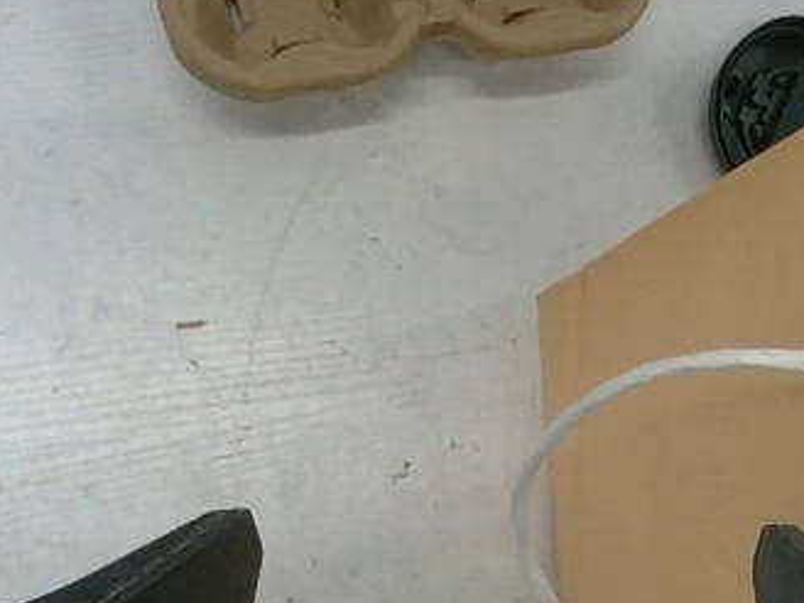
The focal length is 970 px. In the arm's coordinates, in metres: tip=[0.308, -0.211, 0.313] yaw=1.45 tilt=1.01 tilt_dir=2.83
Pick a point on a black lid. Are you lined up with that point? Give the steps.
Black lid: pixel (792, 67)
Going straight down, the gripper lands at: (332, 524)
Gap right in the image ≈ 0.220 m
Gap up in the image ≈ 0.235 m
Image right, in the arm's axes = (cos(yaw), sin(yaw)) = (cos(1.45), sin(1.45)) = (0.121, 0.993)
Image up, in the arm's axes = (-sin(yaw), cos(yaw)) = (-0.993, 0.121)
Move = gap right · image right + gap up · image up = 0.220 · (0.121, 0.993) + 0.235 · (-0.993, 0.121) = (-0.207, 0.247) m
Target = tip + move = (0.308, -0.211) + (-0.207, 0.247) = (0.101, 0.036) m
Distance to move = √((-0.207)² + 0.247²) = 0.322 m
Lined up (within 0.02 m)? 0.322 ≥ 0.02, so no
